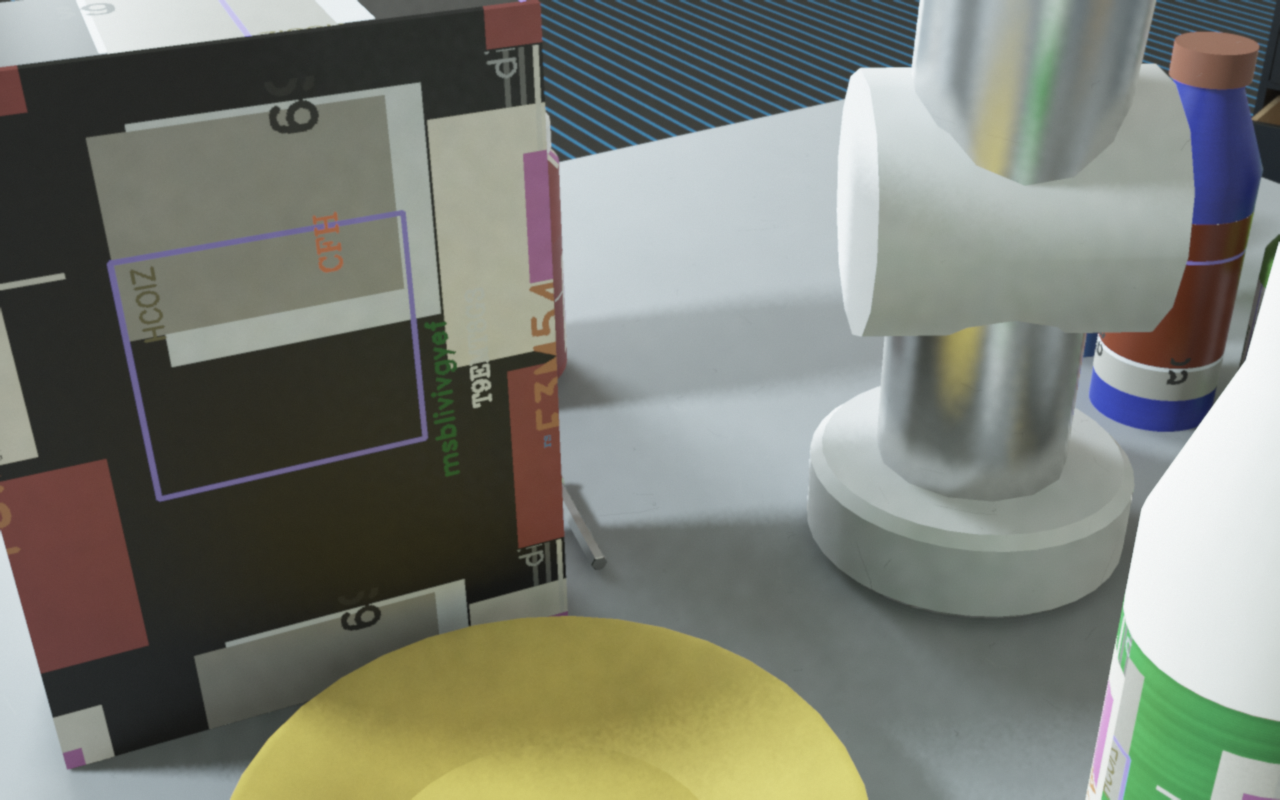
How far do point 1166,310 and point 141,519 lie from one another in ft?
1.043

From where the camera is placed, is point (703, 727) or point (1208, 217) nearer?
point (703, 727)

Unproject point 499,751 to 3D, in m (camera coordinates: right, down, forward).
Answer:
(-0.043, 0.107, 0.447)

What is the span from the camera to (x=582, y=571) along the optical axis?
0.532 metres

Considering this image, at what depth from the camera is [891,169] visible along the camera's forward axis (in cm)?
44.4

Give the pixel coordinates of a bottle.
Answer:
(1226, 188)

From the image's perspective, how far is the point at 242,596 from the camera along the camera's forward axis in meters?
0.444

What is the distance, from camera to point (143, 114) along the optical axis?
368mm

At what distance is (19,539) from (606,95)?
3.261 metres

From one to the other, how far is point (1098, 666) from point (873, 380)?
0.652 ft

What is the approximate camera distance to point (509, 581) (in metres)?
0.484

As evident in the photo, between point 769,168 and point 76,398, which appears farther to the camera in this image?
point 769,168

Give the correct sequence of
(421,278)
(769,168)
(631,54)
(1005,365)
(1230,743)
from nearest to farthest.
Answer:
(1230,743) → (421,278) → (1005,365) → (769,168) → (631,54)

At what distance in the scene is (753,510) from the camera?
56.5cm

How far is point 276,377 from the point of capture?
416mm

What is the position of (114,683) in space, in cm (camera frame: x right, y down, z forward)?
(-15.7, 8.5, 44.0)

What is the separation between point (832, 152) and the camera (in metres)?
0.896

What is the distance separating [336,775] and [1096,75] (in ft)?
0.976
